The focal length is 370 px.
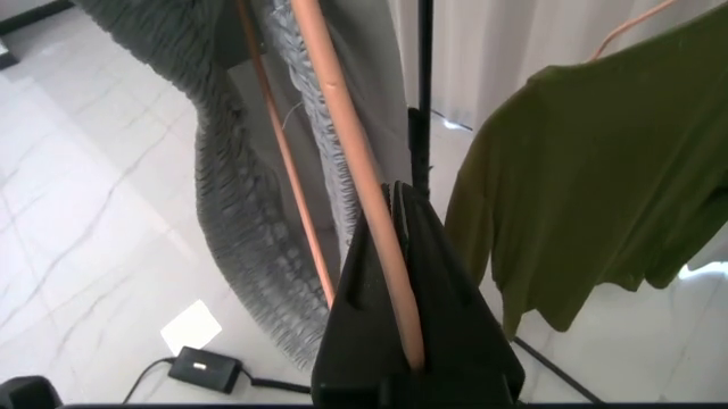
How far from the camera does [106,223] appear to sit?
156.0 cm

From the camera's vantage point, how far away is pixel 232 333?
122.0 centimetres

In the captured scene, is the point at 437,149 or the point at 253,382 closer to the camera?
the point at 253,382

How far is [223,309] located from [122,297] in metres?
0.403

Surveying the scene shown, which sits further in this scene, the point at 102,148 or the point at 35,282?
the point at 102,148

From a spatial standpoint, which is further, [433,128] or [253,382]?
[433,128]

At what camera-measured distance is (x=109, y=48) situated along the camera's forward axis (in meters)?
2.608

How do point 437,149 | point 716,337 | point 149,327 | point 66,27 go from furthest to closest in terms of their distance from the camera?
point 66,27
point 437,149
point 149,327
point 716,337

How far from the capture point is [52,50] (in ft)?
8.687

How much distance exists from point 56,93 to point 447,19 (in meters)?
2.423

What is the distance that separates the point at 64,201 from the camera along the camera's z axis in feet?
5.464

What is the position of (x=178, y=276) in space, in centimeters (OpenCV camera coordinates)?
(-69.7, 28.1, 137.5)

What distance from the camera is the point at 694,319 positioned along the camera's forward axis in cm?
105.4

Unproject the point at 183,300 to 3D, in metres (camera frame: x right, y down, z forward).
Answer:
(-0.644, 0.354, 1.309)

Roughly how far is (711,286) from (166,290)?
1810 mm

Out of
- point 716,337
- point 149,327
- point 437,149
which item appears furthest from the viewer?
point 437,149

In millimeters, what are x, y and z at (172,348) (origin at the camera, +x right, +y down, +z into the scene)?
(-632, 486, 1202)

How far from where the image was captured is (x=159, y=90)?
2194mm

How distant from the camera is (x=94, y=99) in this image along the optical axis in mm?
2196

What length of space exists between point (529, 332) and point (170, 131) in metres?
1.903

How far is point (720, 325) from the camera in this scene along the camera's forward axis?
103.6cm

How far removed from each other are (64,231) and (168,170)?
0.490 m

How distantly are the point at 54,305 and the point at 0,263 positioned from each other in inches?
15.40
